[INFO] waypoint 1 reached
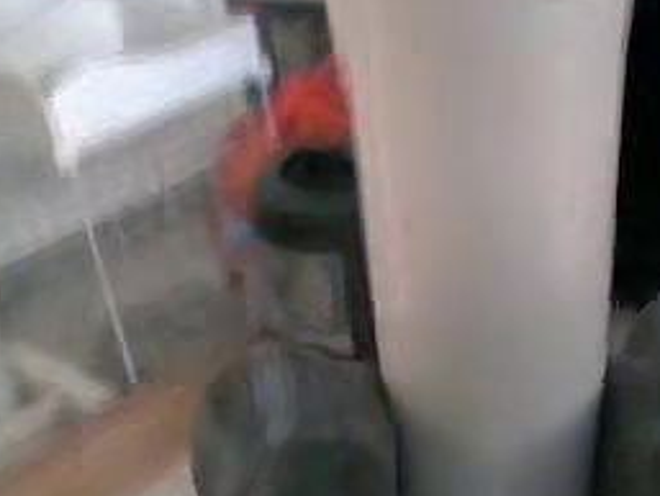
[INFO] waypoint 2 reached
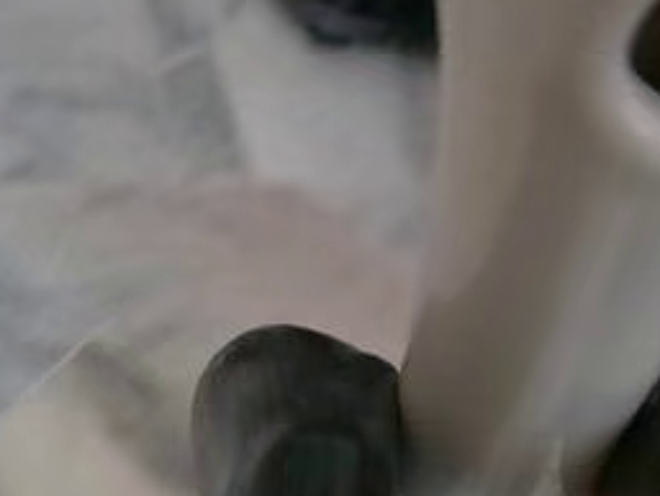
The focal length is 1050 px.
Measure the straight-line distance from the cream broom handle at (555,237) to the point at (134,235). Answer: 99.9 centimetres.
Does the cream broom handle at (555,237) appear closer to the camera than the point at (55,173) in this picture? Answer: Yes.
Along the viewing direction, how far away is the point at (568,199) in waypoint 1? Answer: 7.8 centimetres.
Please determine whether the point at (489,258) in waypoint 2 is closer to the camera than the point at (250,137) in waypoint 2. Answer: Yes.
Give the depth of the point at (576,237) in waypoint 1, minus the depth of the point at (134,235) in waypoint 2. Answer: -96.6 centimetres.
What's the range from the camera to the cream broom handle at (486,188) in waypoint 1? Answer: 7.6 centimetres.
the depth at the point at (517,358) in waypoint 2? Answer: 7.5 centimetres.
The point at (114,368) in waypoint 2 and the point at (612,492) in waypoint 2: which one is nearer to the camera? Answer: The point at (612,492) in waypoint 2.
